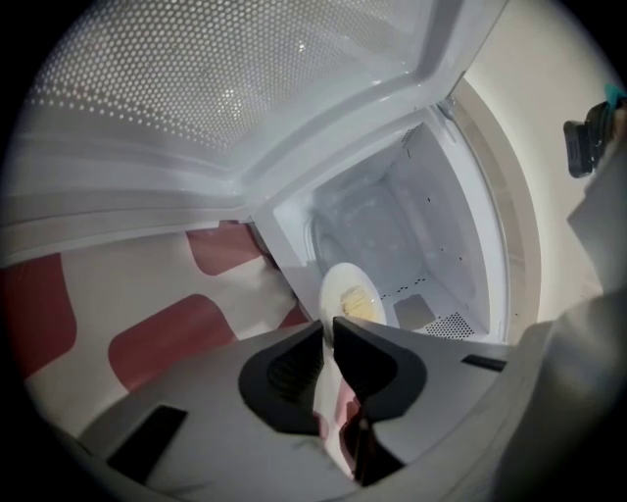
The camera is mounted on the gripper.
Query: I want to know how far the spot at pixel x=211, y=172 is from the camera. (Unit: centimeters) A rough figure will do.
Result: 7
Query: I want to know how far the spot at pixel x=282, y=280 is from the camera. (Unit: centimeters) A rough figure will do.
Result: 18
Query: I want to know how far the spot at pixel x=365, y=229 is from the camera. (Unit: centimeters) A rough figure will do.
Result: 38
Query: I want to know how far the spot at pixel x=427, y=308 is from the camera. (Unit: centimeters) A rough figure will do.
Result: 25
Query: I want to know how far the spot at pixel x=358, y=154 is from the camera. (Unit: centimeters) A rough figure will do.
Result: 12
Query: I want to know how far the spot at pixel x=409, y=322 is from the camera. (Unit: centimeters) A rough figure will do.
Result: 25
